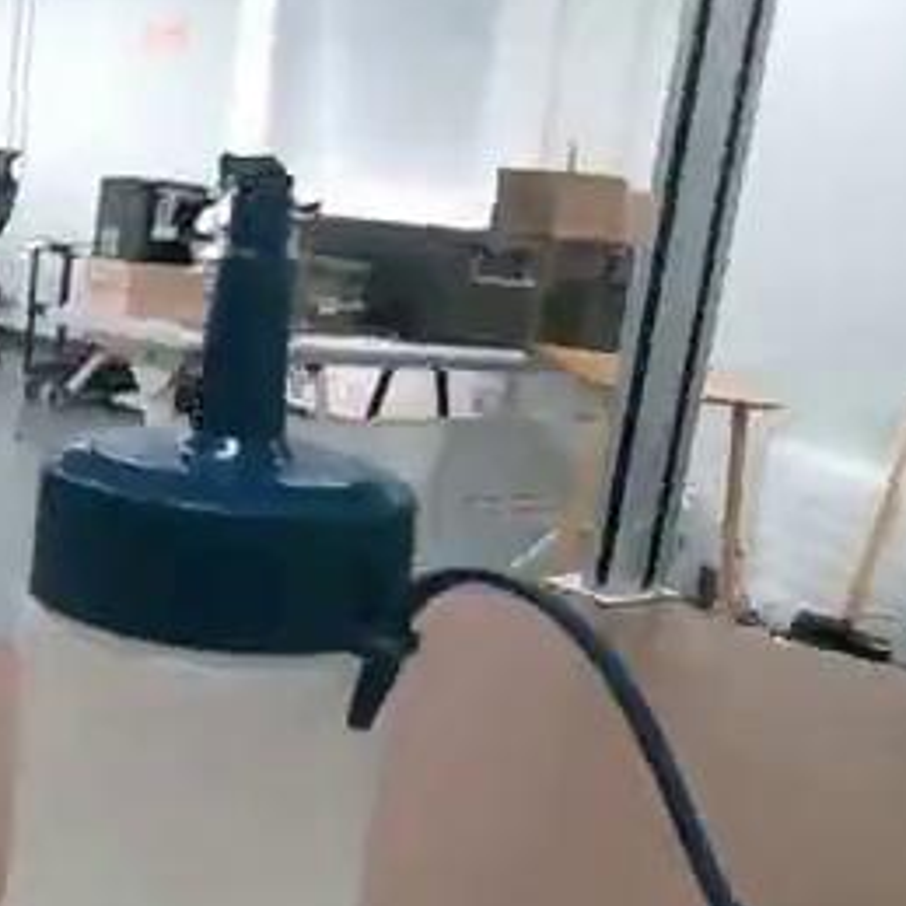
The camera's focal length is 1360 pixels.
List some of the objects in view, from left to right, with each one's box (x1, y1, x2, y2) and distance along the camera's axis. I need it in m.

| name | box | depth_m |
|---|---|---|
| white desk | [59, 304, 532, 409] | 2.288 |
| cardboard box | [84, 259, 210, 329] | 2.437 |
| black monitor | [94, 178, 217, 266] | 2.487 |
| cardboard box | [493, 168, 651, 245] | 3.047 |

